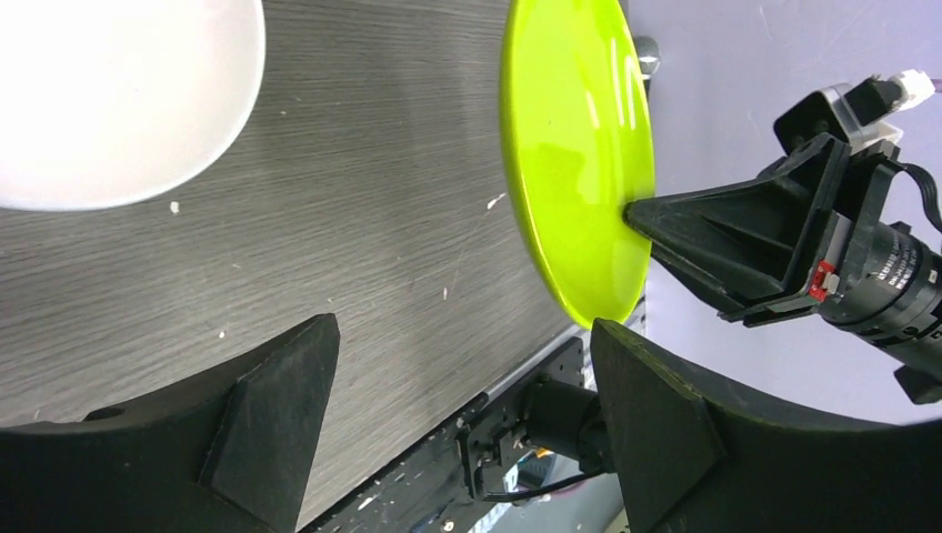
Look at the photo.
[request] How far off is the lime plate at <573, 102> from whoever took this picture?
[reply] 21.6 cm
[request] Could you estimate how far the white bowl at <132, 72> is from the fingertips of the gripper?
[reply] 12.3 cm
